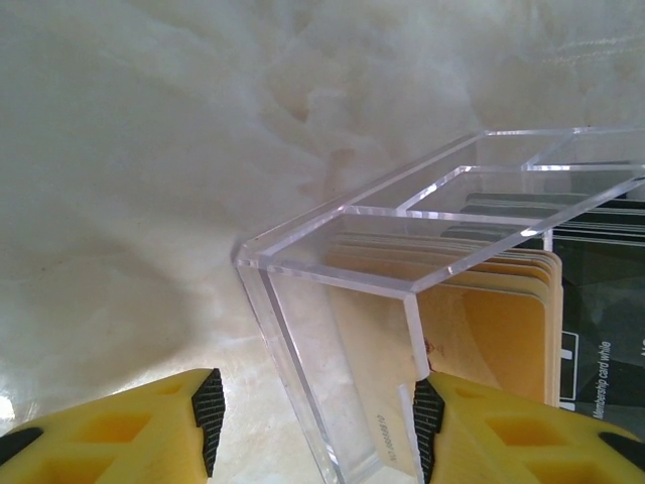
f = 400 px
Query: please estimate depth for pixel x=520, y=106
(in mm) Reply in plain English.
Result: Close to 144 mm.
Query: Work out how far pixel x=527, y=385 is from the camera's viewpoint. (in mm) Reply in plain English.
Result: The depth is 89 mm.
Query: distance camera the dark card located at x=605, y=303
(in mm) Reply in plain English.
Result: About 92 mm from the camera.
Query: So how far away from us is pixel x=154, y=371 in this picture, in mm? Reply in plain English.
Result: Looks like 99 mm.
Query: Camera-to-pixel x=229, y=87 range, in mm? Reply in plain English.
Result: About 90 mm from the camera.
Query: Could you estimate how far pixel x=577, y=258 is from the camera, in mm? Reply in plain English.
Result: Somewhere near 92 mm.
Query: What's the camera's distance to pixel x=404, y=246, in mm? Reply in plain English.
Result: Roughly 92 mm.
